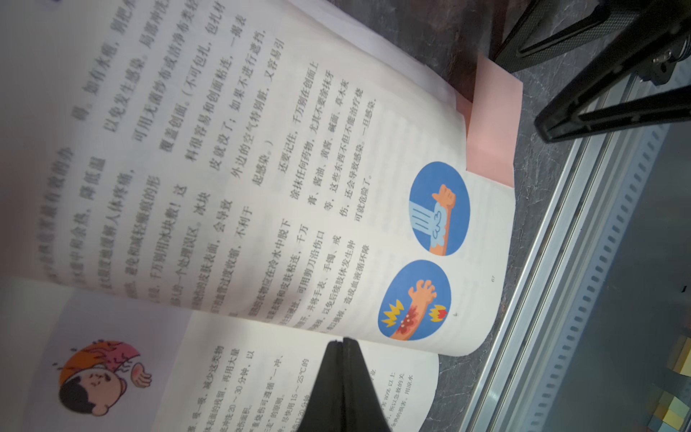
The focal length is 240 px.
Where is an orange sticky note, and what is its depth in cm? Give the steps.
Location: (497, 101)
Endpoints: (488, 178), (499, 66)
Size in the image = sqrt((499 - 488)**2 + (178 - 66)**2) = 113 px
Real size ~ 7.3 cm
Depth = focal length * real size / size in the image = 240 * 7.3 / 113 = 15.5 cm
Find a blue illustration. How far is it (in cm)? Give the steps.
Location: (416, 303)
Endpoints: (397, 339), (437, 265)
Size in the image = sqrt((437 - 397)**2 + (339 - 265)**2) = 84 px
Real size ~ 4.9 cm
Depth = focal length * real size / size in the image = 240 * 4.9 / 84 = 14.0 cm
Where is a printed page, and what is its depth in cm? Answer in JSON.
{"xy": [234, 171], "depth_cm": 10.3}
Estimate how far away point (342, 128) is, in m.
0.119
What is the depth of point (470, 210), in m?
0.154
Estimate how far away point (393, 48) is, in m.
0.151
